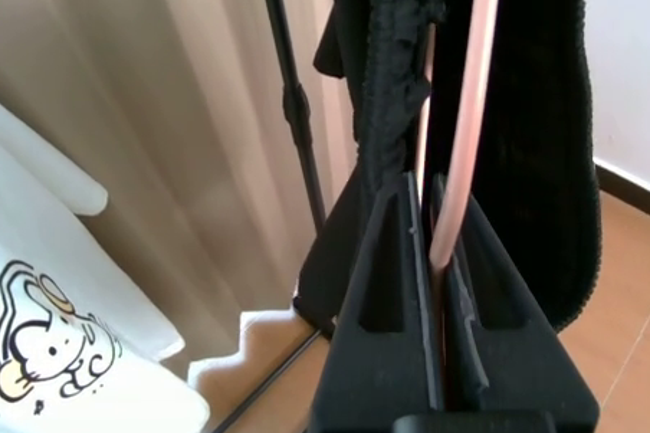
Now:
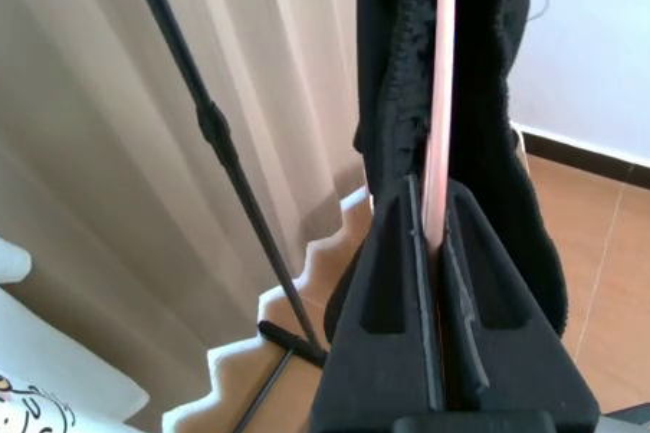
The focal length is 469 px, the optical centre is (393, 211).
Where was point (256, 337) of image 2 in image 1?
[289, 310]
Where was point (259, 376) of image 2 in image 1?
[285, 347]
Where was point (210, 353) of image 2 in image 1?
[244, 315]
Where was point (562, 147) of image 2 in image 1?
[634, 187]
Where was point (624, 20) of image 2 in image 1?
out of view
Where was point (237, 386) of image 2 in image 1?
[263, 352]
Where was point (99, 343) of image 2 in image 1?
[151, 285]
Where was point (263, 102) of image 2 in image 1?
[345, 88]
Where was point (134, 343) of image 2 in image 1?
[181, 292]
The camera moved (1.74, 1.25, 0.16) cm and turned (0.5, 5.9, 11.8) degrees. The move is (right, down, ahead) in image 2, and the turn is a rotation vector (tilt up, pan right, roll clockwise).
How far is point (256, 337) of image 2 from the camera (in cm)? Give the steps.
Match in image 1: (289, 310)
Lens distortion: small
Corrected for the turn = (289, 310) rotated by (-0.5, -5.9, -11.8) degrees = (261, 342)
Shift in x = 261 - 256 = 5 px, too small to triangulate
Depth by eye ~ 127.1 cm
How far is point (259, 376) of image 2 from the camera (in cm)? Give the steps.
Match in image 1: (285, 347)
Lens distortion: small
Corrected for the turn = (285, 347) rotated by (-0.5, -5.9, -11.8) degrees = (265, 380)
Shift in x = 265 - 259 = 6 px, too small to triangulate
Depth by eye ~ 119.9 cm
